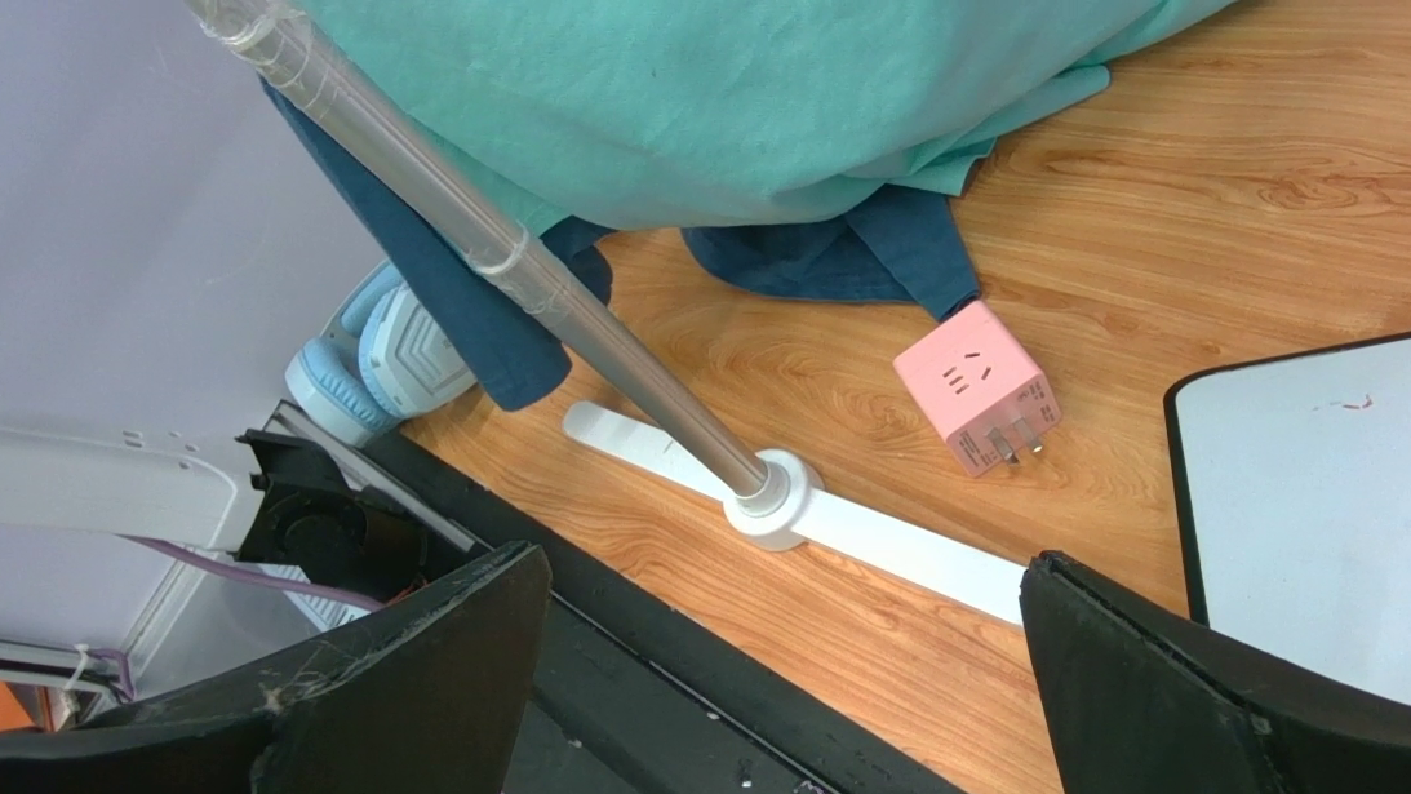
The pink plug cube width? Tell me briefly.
Somewhere near 2.3 inches.

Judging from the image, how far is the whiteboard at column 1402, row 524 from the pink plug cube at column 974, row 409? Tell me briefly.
Just about 7.3 inches.

